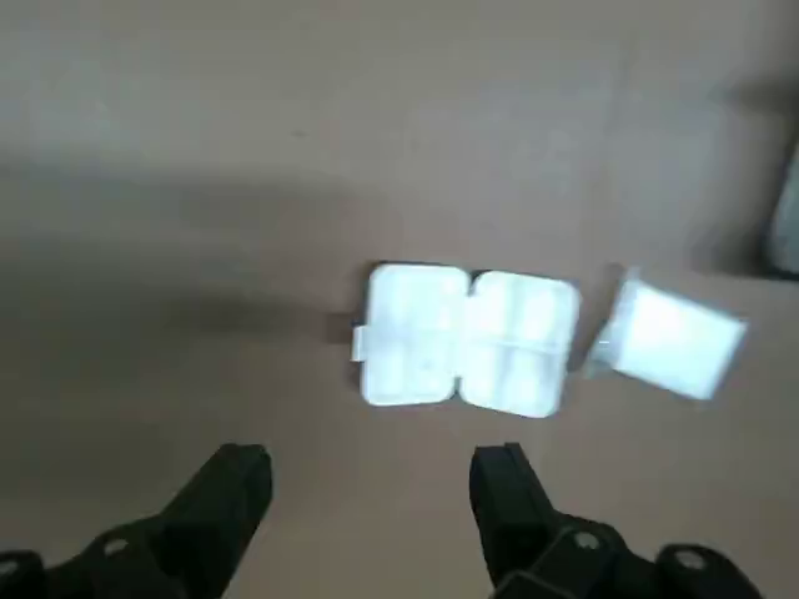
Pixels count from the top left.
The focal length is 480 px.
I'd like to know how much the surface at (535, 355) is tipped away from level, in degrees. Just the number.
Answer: 1
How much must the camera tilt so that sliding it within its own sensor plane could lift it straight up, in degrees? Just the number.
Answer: 75
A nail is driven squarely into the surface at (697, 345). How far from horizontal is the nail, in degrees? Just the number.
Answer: 86
